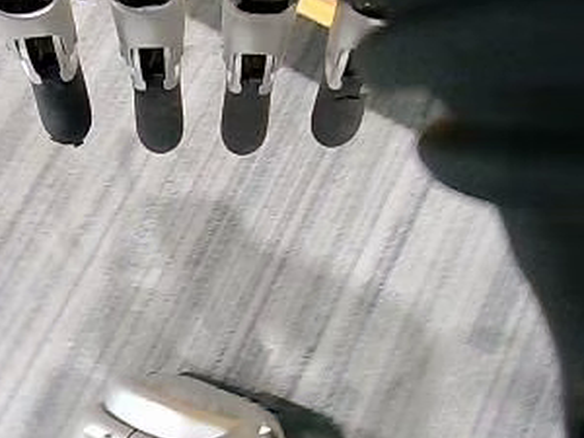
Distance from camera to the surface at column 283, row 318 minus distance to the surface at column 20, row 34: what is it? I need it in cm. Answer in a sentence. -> The surface at column 283, row 318 is 47.8 cm farther back.
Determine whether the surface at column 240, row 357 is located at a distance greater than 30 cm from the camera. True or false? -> true
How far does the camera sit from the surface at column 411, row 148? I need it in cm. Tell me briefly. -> Roughly 66.7 cm.
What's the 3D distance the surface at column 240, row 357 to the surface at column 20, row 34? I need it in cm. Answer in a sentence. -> That's roughly 49.5 cm.
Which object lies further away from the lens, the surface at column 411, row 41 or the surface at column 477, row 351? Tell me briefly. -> The surface at column 477, row 351, by depth.
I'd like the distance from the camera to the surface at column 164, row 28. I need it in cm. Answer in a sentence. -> It's 13.8 cm away.
